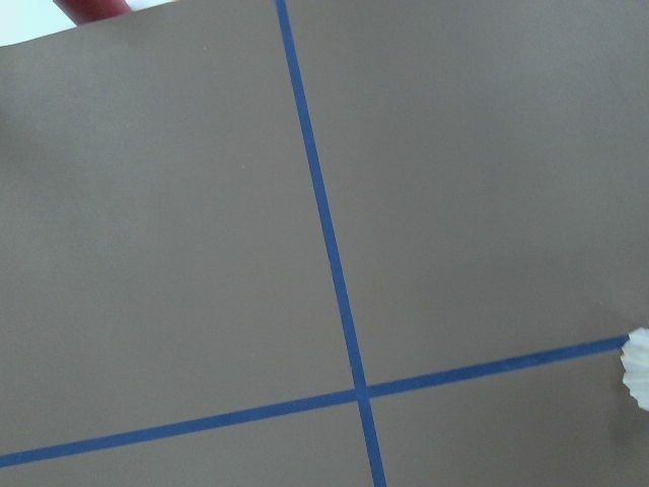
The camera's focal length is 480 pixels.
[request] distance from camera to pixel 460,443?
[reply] 395 mm
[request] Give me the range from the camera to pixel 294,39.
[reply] 473 mm
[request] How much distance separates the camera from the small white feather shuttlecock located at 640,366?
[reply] 386 mm
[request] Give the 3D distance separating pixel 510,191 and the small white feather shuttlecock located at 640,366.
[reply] 177 mm
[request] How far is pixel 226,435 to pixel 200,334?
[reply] 91 mm
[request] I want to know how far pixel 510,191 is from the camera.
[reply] 427 mm
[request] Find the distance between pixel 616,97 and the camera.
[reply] 431 mm
